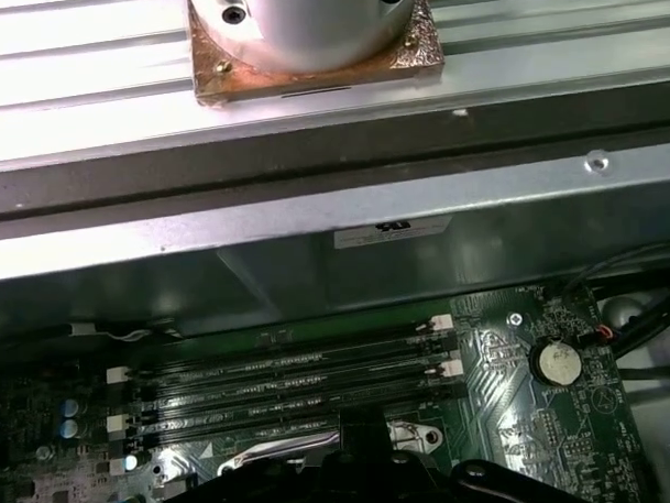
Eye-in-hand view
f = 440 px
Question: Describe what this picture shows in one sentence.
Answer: An open computer chassis with memory slots and a coin cell on its motherboard sits below a ridged metal rail that has a rounded silver part mounted on a copper-coloured plate.

Question: Tell me the distance from the viewpoint to the point at (359,319). Use a full sentence.
Answer: Along the camera's viewing axis, the point at (359,319) is 21.3 cm out.

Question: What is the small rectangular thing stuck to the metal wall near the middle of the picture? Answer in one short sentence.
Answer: It is a pale label with dark printing.

Question: Estimate how far from the lens the point at (650,396) is. Use a full sentence.
Answer: Looking through the camera, the point at (650,396) is about 21.8 cm away.

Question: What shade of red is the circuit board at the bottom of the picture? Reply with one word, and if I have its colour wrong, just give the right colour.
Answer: Green

Question: I want the one farther from the camera, the coin battery at (559,363) or the point at (611,108). Use a full sentence.
Answer: Looking at the coin battery at (559,363) and the point at (611,108), the one further back is the coin battery at (559,363).

